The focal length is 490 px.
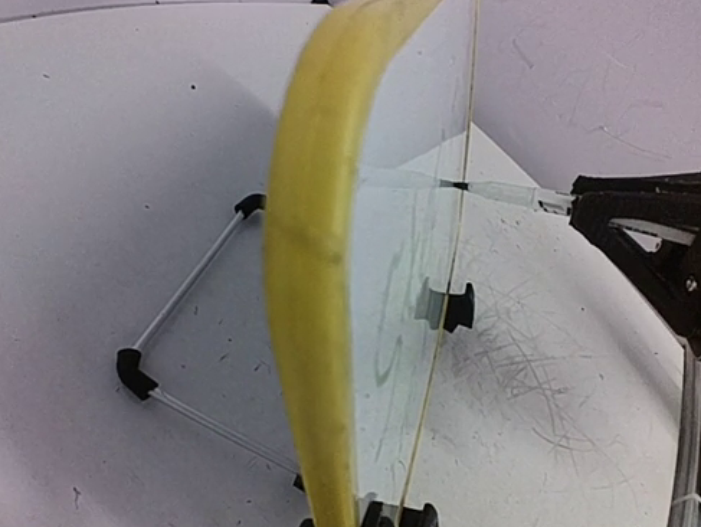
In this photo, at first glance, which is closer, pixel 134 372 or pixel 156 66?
pixel 134 372

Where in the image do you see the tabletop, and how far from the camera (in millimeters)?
(550, 353), 385 millimeters

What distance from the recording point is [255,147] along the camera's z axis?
1.197 ft

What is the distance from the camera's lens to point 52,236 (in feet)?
0.767

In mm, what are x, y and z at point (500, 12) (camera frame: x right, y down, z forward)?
(199, -338, 579)

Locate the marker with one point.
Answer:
(507, 193)

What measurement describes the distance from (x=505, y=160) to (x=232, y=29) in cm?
36.5

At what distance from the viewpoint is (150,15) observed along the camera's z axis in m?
0.422

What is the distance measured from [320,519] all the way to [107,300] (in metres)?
0.204

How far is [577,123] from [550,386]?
0.378 metres

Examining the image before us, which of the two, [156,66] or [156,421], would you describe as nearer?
[156,421]

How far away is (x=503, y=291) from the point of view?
0.405m

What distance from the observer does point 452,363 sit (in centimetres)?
32.2

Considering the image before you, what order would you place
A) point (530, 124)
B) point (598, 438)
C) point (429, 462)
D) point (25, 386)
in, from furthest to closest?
point (530, 124) → point (598, 438) → point (429, 462) → point (25, 386)

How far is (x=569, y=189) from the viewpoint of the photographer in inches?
23.91

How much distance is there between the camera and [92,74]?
1.082 feet

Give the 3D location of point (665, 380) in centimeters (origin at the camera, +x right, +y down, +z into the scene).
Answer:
(36.0, 13.0, 46.9)

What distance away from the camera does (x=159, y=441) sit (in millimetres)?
199

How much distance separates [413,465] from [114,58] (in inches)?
14.97
